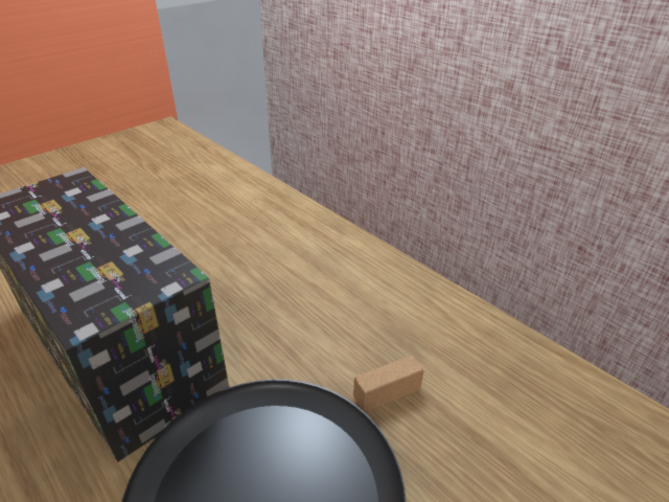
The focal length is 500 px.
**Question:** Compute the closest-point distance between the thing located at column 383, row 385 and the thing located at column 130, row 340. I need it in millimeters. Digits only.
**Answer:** 110

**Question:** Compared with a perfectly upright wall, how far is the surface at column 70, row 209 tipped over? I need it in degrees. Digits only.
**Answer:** 90

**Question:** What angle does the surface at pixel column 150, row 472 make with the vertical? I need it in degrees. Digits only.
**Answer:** 63

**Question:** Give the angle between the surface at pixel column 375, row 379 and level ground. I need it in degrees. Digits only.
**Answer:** 0

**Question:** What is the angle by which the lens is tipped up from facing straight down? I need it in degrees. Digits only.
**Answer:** 53

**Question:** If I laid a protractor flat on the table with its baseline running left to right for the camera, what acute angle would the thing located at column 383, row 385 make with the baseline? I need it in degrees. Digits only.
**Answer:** 25

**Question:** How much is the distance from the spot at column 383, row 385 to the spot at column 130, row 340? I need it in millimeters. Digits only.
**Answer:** 201

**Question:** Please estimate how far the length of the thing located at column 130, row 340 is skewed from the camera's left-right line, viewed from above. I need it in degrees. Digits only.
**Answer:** 47

